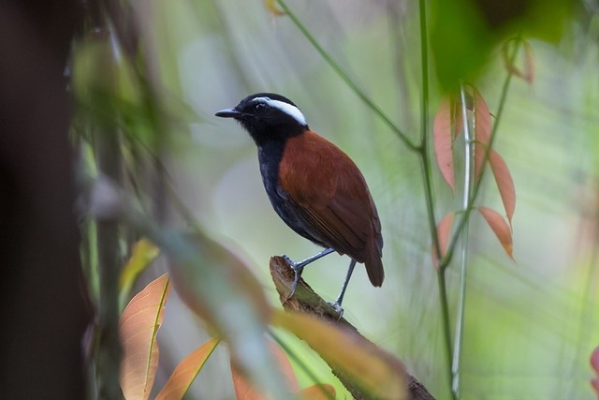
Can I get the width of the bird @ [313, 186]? 5.0 centimeters
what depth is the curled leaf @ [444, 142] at 57.3 centimeters
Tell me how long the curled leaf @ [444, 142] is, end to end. 4.6 centimeters
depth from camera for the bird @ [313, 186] 61.5 centimeters
